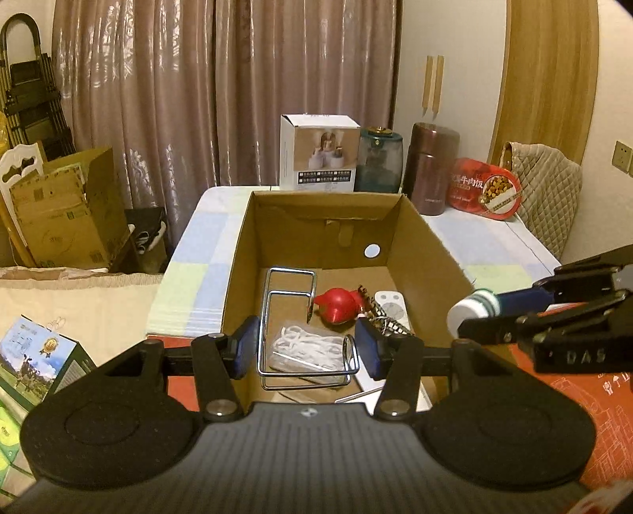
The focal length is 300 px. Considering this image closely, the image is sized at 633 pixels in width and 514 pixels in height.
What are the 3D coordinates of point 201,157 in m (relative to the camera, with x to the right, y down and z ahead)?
(-0.575, -0.503, 1.455)

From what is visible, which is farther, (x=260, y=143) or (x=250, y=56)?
(x=260, y=143)

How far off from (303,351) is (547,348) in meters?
0.241

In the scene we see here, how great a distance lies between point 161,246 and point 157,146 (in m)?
0.548

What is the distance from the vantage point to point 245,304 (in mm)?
304

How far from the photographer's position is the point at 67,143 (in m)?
1.209

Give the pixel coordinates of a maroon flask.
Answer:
[431,170]

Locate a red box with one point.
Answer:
(601, 422)

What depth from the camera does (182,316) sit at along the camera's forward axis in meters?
0.363

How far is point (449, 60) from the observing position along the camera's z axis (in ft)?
2.603

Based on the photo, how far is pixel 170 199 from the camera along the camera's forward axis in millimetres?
1545

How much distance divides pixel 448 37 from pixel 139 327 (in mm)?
1331

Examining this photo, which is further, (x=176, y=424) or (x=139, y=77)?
(x=139, y=77)

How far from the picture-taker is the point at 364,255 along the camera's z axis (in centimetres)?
45.4

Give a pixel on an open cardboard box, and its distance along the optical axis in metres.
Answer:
[427, 253], 0.328 metres

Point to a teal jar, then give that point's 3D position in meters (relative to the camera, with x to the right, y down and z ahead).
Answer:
(378, 160), at (0.143, -0.186, 0.579)

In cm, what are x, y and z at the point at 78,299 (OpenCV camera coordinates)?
(-71.8, 15.0, 70.8)

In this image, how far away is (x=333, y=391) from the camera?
0.288m

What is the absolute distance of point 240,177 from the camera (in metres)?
1.468

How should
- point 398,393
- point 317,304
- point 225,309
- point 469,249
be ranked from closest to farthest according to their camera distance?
point 398,393 < point 225,309 < point 317,304 < point 469,249

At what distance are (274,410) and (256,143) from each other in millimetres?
1468

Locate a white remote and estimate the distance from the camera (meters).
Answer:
(390, 307), 0.373 meters

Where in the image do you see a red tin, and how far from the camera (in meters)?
[485, 190], 0.620 meters
